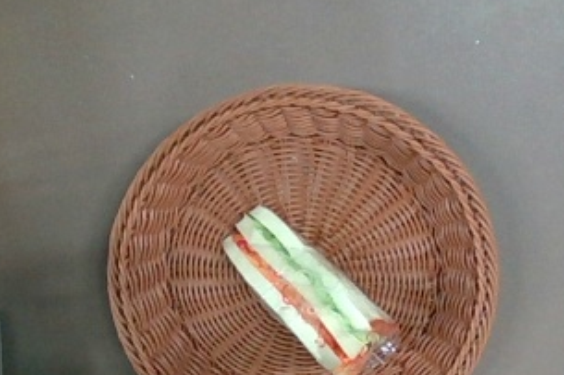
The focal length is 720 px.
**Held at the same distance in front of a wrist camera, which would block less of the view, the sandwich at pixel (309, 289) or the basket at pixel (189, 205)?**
the sandwich

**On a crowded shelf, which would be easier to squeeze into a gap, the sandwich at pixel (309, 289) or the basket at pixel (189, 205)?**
the sandwich

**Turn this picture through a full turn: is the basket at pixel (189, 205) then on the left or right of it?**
left

